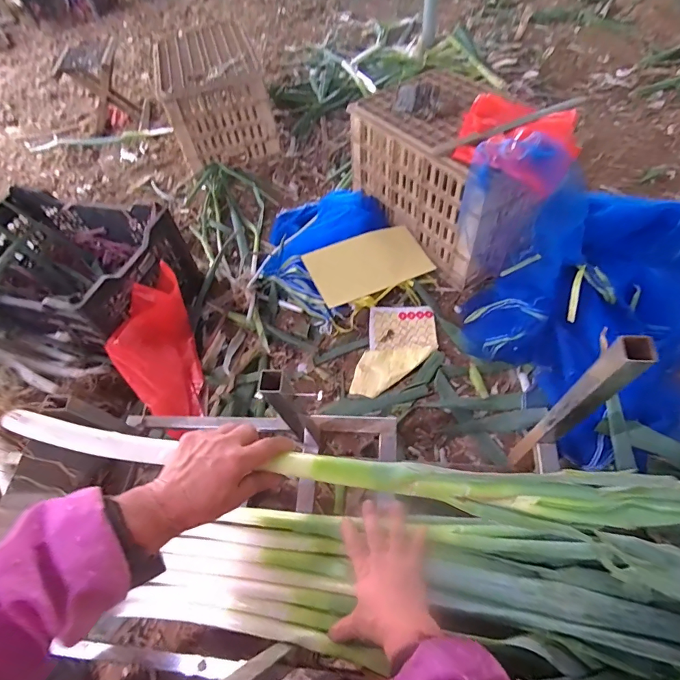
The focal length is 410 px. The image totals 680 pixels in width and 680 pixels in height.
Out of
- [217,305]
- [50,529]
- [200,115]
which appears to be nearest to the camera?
[50,529]

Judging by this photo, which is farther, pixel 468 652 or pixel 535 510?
pixel 535 510

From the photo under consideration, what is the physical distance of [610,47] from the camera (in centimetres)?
170.0

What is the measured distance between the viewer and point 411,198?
3.375 feet

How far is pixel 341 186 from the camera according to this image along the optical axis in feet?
4.277

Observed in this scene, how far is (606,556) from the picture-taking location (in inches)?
17.23

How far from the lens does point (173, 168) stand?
1.519 meters

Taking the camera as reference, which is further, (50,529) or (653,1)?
(653,1)

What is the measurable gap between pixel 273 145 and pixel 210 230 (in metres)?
0.403

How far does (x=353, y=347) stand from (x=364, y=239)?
29.0 cm

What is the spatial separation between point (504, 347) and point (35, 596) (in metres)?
0.838

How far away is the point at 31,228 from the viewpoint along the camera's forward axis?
3.424ft

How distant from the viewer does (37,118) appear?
5.826 feet

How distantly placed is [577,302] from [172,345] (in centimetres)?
88.2

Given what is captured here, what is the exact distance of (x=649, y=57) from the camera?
1620 millimetres

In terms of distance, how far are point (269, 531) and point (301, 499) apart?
0.062 meters

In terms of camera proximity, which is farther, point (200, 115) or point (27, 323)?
point (200, 115)

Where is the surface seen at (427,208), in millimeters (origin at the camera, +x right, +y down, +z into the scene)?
(216, -324, 1000)

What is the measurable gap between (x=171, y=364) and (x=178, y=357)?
2.3 cm

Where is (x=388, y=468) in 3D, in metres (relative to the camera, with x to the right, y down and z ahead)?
(0.051, 0.136, 0.430)

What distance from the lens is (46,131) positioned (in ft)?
5.709

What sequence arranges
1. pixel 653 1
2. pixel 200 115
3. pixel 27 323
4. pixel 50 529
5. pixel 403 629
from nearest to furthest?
pixel 50 529
pixel 403 629
pixel 27 323
pixel 200 115
pixel 653 1

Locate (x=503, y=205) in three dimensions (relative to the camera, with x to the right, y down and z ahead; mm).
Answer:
(360, -295, 892)
